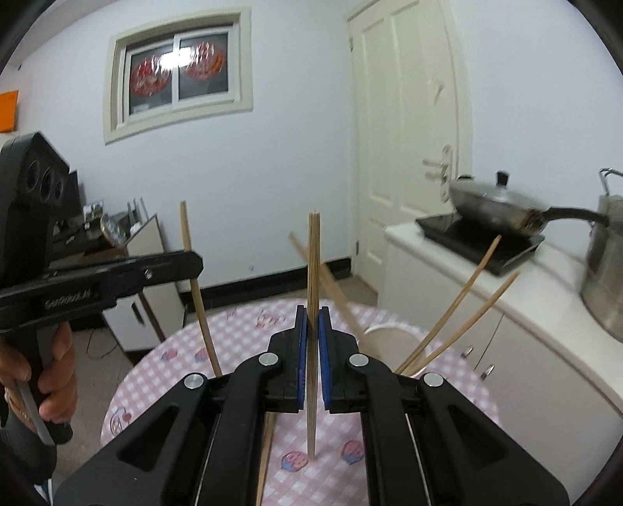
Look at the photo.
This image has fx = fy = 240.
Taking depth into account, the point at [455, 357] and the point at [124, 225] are 1.529 m apart.
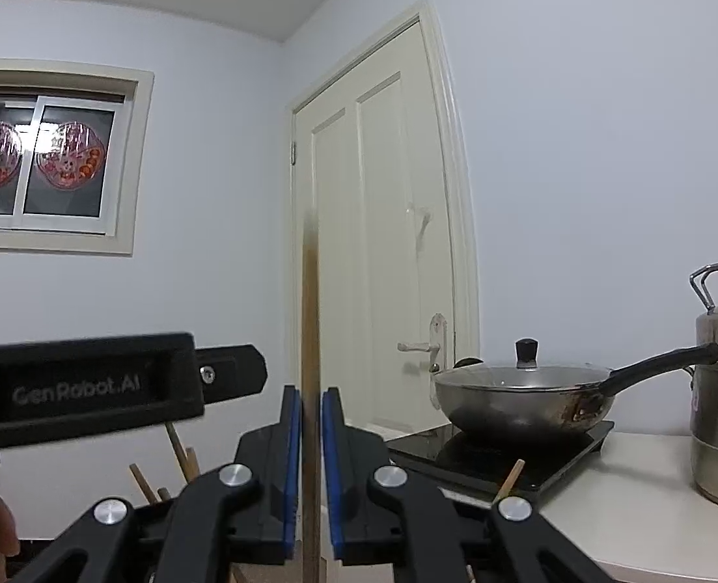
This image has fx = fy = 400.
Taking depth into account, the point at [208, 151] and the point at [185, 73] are 0.431 m apart.
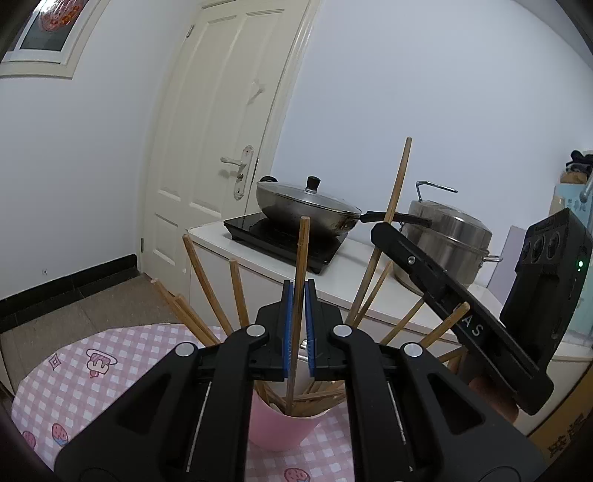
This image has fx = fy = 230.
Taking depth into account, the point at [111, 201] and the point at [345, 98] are 1.454 m apart.
